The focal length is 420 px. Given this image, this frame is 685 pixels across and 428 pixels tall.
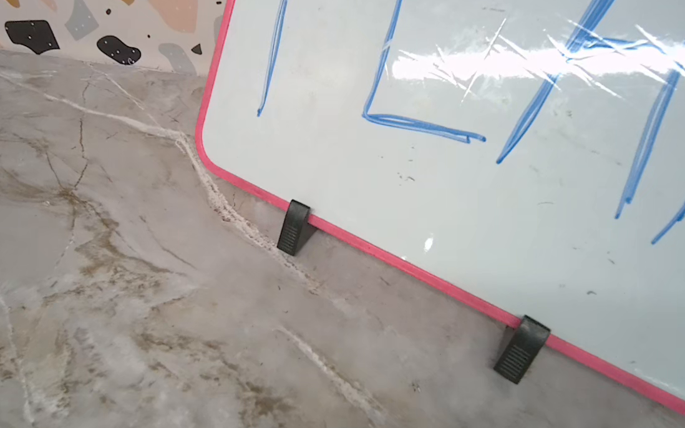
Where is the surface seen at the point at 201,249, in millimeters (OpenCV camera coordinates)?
(-89, 21, 257)

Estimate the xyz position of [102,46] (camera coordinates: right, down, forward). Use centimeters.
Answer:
(-27.1, -17.6, 45.6)

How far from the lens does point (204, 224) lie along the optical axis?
274 mm

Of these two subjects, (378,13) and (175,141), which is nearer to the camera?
(378,13)

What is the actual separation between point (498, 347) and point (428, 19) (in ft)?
0.552

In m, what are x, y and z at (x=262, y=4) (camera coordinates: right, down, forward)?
(-0.050, -0.121, 0.259)

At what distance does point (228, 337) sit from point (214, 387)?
2.6cm

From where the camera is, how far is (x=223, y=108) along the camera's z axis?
276mm

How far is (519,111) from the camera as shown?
0.706ft

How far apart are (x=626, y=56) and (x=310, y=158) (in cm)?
16.0

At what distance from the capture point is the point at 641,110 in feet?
0.652

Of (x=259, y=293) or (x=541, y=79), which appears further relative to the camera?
(x=259, y=293)

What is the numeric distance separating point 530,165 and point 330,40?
0.126 meters

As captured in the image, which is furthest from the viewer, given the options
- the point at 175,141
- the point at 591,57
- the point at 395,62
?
the point at 175,141

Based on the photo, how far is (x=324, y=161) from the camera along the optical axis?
254mm

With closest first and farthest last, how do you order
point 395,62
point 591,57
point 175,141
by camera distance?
1. point 591,57
2. point 395,62
3. point 175,141

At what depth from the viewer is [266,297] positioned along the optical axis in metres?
0.238

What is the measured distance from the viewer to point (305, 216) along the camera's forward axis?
25.2cm

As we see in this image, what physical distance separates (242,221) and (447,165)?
137mm

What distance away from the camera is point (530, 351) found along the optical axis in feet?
0.689

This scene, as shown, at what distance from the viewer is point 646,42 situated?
0.643 ft

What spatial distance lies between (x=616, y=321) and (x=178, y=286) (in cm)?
22.4
